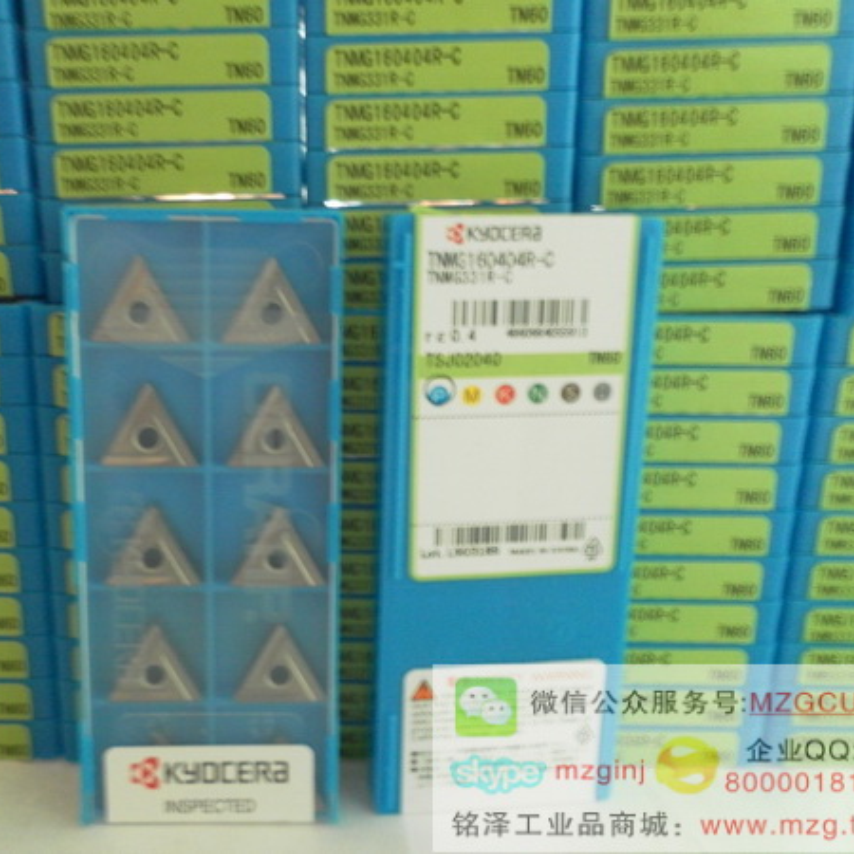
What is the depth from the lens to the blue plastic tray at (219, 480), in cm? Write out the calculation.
Opposite edges: (204, 209), (200, 820)
Physical size across the view ≈ 10.3 cm
Apparent size = √((204 - 200)² + (820 - 209)²) = 611 px
Focal length ≈ 920 px
Depth = focal length × physical size / apparent size = 920 × 10.3 / 611 = 15.5 cm
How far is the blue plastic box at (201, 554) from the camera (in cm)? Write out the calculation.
Opposite edges: (201, 211), (201, 820)
Physical size across the view ≈ 10.3 cm
Apparent size = 820 - 211 = 609 px
Depth = focal length × physical size / apparent size = 920 × 10.3 / 609 = 15.6 cm
